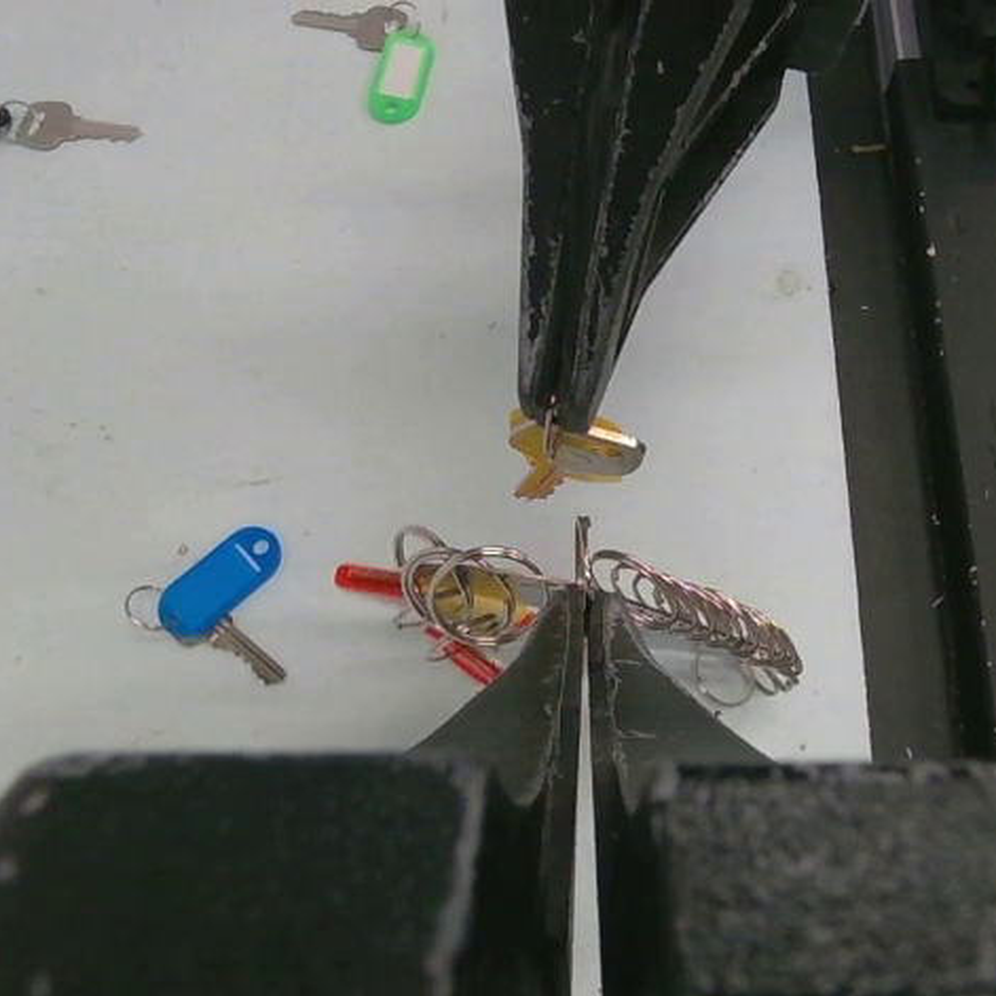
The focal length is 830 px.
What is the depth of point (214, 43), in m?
0.376
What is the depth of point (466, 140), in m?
0.359
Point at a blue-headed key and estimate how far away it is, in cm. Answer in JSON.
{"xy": [195, 607], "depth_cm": 29.3}
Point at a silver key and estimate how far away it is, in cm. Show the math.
Position in the image: (49, 125)
Edges: (20, 125), (127, 125)
Size in the image = 127 - 20 = 107 px
True size ~ 4.8 cm
Distance from the camera = focal length * true size / size in the image = 830 * 4.8 / 107 = 37.2 cm
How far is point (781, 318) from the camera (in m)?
0.332
